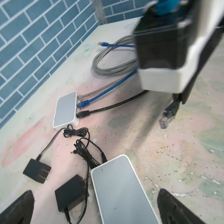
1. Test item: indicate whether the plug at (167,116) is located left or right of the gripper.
right
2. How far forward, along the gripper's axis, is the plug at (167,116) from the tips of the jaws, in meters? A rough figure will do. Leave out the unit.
0.09
